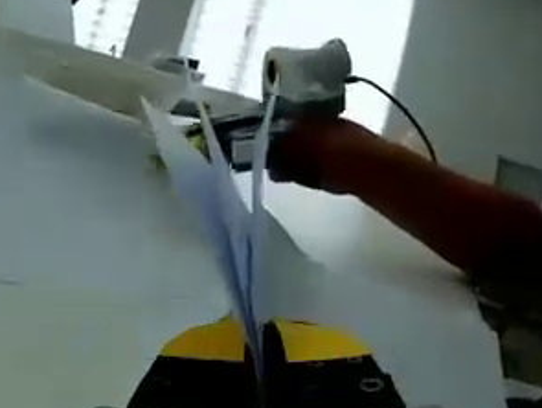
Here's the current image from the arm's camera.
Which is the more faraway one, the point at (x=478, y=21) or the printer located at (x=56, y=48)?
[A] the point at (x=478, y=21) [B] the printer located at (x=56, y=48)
[A]
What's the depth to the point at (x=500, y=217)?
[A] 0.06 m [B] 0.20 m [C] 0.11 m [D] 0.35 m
[D]
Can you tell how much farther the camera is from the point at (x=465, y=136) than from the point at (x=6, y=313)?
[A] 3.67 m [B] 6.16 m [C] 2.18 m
[C]
